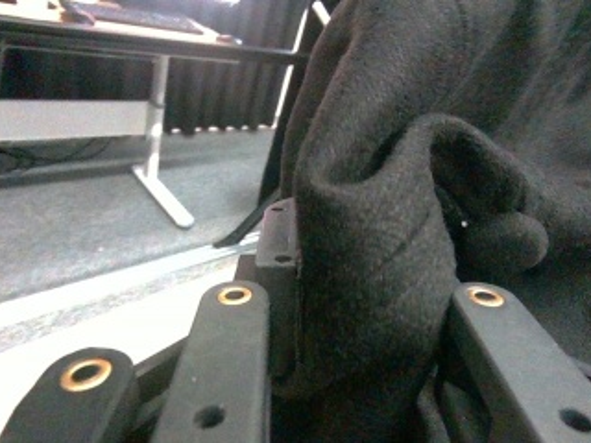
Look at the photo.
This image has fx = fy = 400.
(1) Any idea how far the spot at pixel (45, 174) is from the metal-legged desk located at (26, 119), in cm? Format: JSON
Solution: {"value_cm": 37.8}
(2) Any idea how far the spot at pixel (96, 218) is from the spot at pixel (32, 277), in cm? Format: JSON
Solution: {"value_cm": 38.1}
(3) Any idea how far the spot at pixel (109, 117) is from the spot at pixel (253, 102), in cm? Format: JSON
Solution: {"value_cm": 116.7}
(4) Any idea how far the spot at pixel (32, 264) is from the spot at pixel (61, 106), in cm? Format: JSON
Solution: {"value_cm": 58.8}
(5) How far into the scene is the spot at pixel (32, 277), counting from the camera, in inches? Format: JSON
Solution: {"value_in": 49.9}
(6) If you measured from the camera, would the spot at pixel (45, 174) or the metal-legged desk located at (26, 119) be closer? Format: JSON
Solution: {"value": "metal-legged desk located at (26, 119)"}
